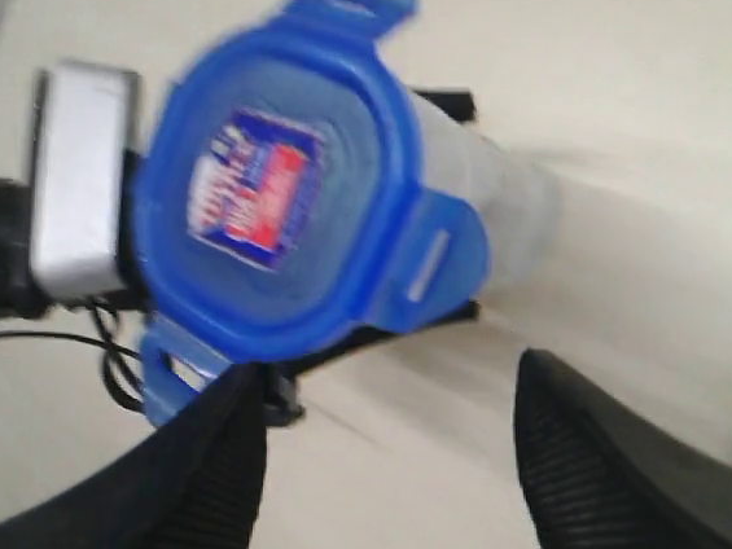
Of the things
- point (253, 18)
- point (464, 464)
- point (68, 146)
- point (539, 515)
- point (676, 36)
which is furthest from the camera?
point (253, 18)

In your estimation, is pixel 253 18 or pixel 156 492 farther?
pixel 253 18

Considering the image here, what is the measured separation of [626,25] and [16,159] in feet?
1.655

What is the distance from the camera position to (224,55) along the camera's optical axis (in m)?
0.173

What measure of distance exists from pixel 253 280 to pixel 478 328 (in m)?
0.168

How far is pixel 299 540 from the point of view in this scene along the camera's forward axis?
0.361 metres

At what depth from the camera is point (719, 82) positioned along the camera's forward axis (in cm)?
26.2

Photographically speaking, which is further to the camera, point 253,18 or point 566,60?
point 253,18

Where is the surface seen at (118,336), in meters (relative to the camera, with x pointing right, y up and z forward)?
(-0.177, -0.044, 0.461)

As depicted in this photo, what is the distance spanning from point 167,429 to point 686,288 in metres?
0.235

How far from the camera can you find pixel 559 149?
296 mm

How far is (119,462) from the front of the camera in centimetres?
8.1

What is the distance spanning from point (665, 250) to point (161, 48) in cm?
37.0

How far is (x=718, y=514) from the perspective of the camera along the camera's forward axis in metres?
0.064

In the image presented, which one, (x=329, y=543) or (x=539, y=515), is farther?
(x=329, y=543)

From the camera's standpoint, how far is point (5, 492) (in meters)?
0.536

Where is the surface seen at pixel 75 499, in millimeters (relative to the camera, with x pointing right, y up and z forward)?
(-32, -25, 71)

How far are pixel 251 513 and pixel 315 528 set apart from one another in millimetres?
267

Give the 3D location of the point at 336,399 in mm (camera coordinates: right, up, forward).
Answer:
(-16, -69, 353)

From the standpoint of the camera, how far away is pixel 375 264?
148mm

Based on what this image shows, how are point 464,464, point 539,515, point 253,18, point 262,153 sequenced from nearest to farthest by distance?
1. point 539,515
2. point 262,153
3. point 464,464
4. point 253,18

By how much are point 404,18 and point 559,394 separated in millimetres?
100

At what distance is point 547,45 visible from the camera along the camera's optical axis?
30.4cm
